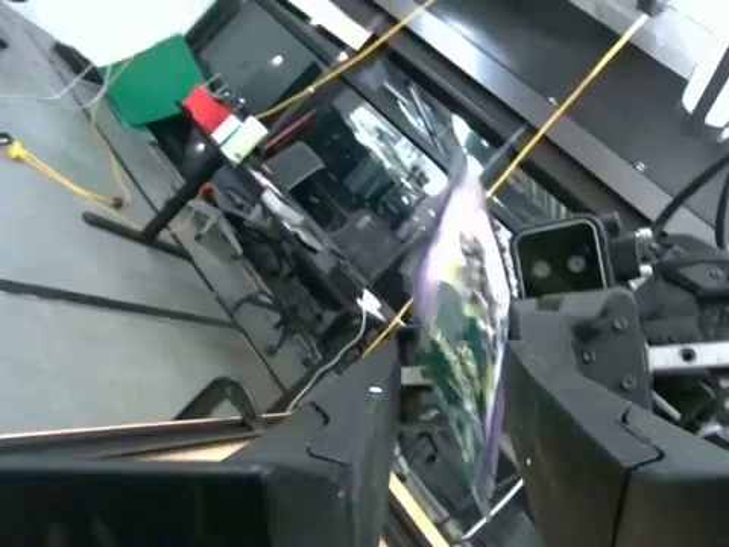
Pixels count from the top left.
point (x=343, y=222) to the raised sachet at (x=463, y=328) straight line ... 3.51 meters
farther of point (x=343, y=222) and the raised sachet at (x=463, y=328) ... point (x=343, y=222)
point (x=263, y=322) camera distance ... 3.16 meters
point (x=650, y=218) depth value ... 2.86 meters
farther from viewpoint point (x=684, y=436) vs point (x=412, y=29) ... point (x=412, y=29)
